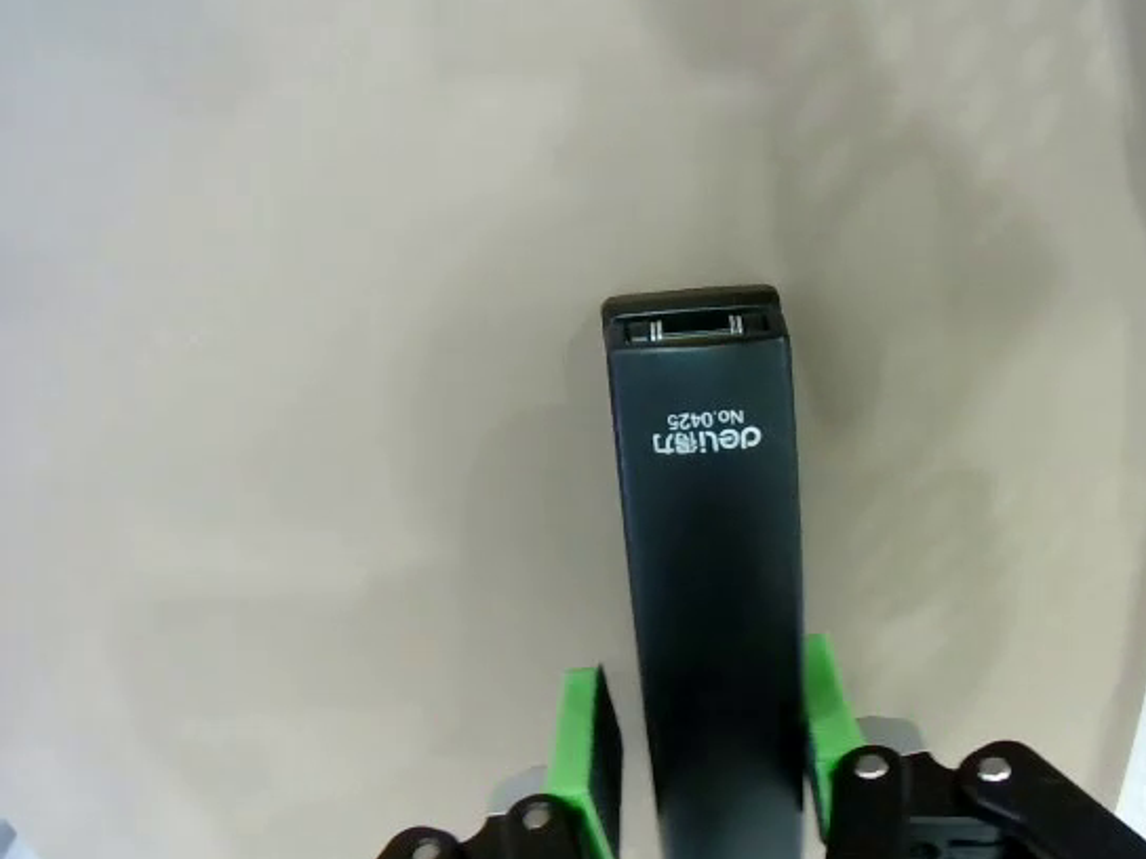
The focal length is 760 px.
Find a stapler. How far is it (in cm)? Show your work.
Pixel: (706, 571)
Endpoints: (633, 607), (800, 590)
Span in the image = sqrt((800 - 633)^2 + (607 - 590)^2) = 168 px
Physical span ≈ 2.9 cm
Distance = focal length * physical span / span in the image = 760 * 2.9 / 168 = 13.1 cm
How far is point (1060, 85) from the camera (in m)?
0.139
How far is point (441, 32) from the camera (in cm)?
12.3
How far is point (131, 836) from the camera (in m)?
0.193
